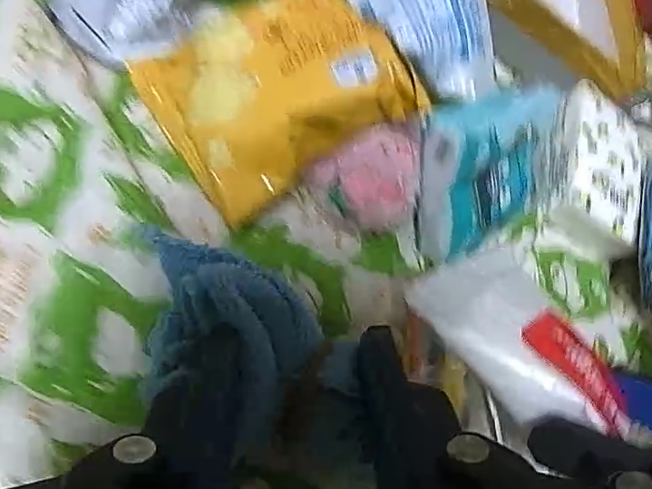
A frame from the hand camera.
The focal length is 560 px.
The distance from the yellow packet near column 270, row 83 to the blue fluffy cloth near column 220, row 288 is 0.060 m.
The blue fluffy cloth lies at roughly 0.127 m from the camera.
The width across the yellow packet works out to 0.069 m.
